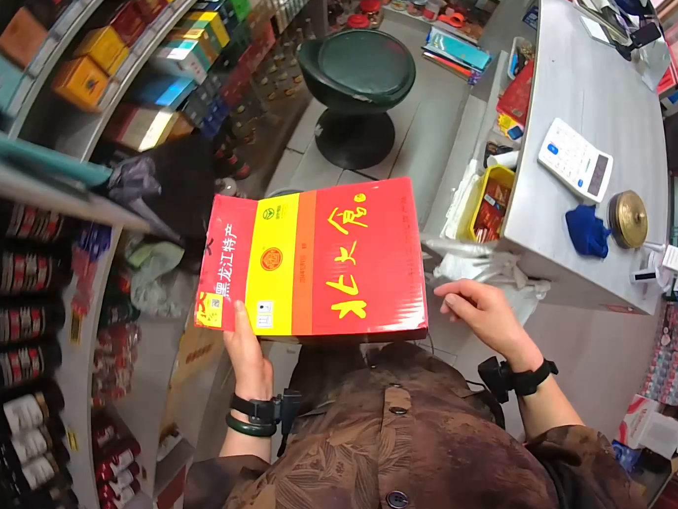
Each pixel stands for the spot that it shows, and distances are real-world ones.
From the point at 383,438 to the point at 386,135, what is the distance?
1385 millimetres

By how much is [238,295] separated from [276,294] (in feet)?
0.22

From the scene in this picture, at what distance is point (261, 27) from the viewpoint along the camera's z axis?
0.66m

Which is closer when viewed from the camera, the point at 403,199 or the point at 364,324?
the point at 364,324

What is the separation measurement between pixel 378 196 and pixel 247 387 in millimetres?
342

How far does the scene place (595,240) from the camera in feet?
1.26

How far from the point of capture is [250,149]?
4.271ft

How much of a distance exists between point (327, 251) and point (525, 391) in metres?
0.34

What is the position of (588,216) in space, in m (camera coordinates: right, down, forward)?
(0.425, -0.060, 0.388)

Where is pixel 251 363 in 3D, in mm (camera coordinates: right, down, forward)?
(-125, 151, 393)

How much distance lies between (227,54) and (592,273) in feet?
3.12

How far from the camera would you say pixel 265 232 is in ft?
1.60

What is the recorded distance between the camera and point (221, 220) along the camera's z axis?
1.580 feet

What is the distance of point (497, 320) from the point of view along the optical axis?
12.86 inches

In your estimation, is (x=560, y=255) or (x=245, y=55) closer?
(x=560, y=255)

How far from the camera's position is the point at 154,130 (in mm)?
521

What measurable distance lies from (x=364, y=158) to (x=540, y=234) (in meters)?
1.08

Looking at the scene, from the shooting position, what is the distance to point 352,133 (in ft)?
4.38

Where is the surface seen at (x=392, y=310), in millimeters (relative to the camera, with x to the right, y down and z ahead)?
(69, 74, 391)

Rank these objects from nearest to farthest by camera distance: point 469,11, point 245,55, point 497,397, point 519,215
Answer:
point 497,397 → point 519,215 → point 245,55 → point 469,11

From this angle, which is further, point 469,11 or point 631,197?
point 469,11

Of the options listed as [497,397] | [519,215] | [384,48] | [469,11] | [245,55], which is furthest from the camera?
[469,11]

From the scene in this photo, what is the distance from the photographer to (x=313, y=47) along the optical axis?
0.78m
